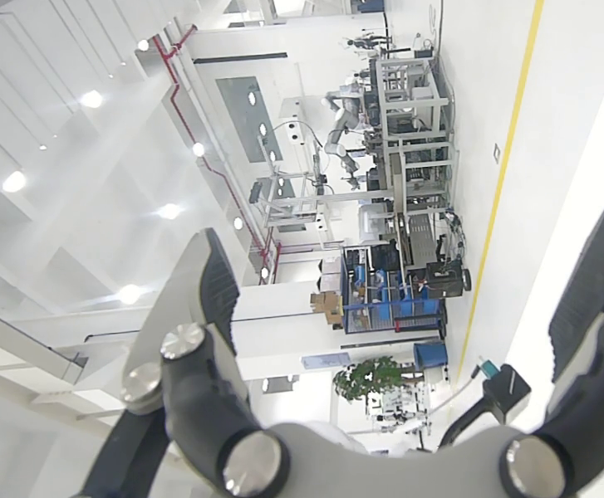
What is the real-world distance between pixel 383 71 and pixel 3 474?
5.293 m

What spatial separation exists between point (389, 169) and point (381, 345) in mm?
3060

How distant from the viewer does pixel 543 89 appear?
1653 mm

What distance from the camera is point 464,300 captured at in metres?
4.282

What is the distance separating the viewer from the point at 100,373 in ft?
13.262

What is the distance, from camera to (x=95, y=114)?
479.4 cm

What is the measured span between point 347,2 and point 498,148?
535.3 centimetres

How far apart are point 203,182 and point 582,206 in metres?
6.571

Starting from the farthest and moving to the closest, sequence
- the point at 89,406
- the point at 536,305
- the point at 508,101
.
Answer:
1. the point at 89,406
2. the point at 508,101
3. the point at 536,305

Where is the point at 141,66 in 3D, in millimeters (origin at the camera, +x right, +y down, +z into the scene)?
(-2091, -2525, 5493)

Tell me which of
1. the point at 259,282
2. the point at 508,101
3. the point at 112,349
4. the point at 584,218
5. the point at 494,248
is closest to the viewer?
the point at 584,218

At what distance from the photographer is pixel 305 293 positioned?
660.4 centimetres

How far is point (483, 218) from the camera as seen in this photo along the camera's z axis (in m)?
3.064

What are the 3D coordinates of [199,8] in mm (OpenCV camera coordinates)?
(-1668, -4105, 6460)

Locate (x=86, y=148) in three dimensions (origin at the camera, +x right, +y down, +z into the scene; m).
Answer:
(-2.167, -1.107, 4.524)

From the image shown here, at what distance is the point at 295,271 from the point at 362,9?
5.206 metres

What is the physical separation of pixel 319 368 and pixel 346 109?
428.2 centimetres

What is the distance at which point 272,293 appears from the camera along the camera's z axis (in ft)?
22.217

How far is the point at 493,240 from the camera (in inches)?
113.56

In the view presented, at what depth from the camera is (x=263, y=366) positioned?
21.805ft

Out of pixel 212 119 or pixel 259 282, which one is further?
pixel 259 282

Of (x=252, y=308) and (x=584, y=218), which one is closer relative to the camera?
(x=584, y=218)

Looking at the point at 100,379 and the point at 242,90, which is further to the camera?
the point at 242,90
